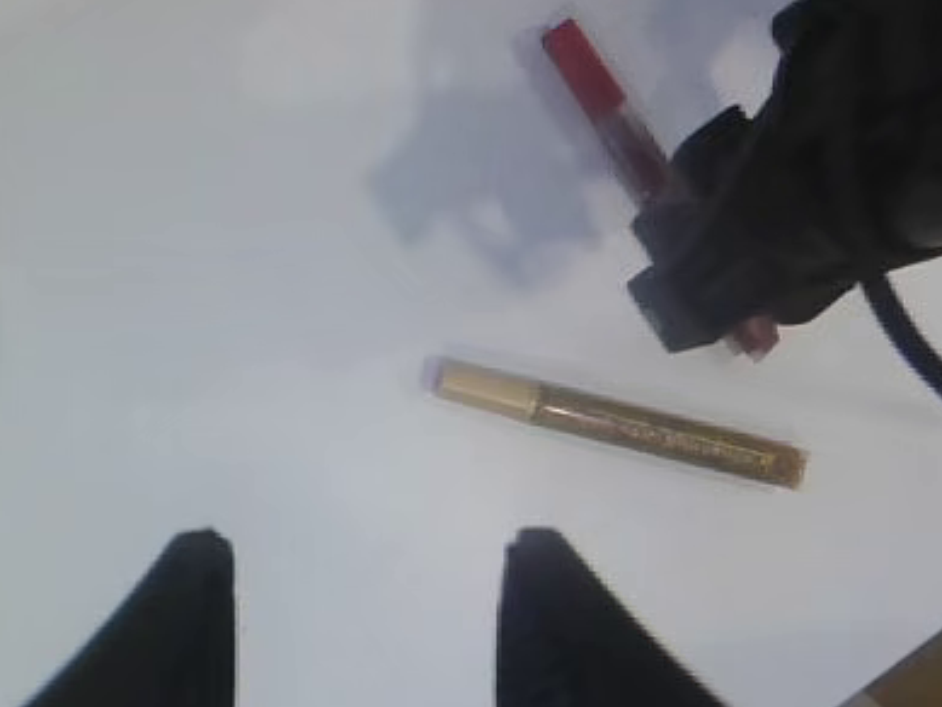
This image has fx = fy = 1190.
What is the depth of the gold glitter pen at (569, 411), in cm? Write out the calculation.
Real size: about 12.8 cm
Edge pixels: (434, 377), (803, 470)
Apparent size = sqrt((803 - 434)^2 + (470 - 377)^2) = 381 px
Distance = focal length * real size / apparent size = 1190 * 12.8 / 381 = 40.0 cm
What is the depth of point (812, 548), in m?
0.408
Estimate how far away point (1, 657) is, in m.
0.365
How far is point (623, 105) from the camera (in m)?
0.391
